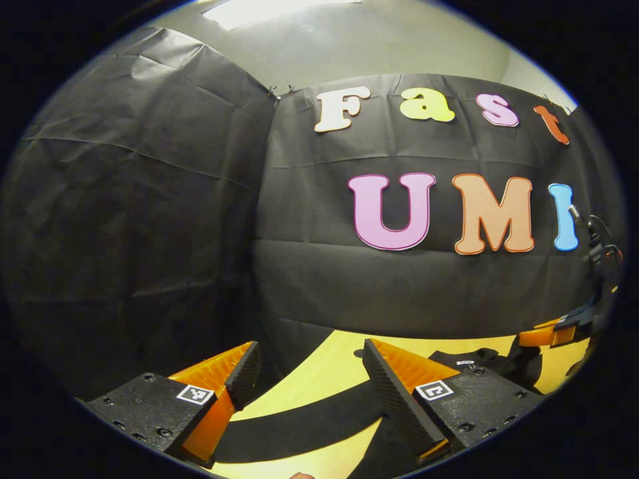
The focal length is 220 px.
Camera-wise, the spot at <233, 231> or the table at <323, 372>, which is closer? table at <323, 372>
How far off is the spot at <150, 352> from whoever took this picture? In cm, please. Number only. 34.7
What depth does the camera see the spot at <229, 167> at? In cm, please. Number only. 69.9
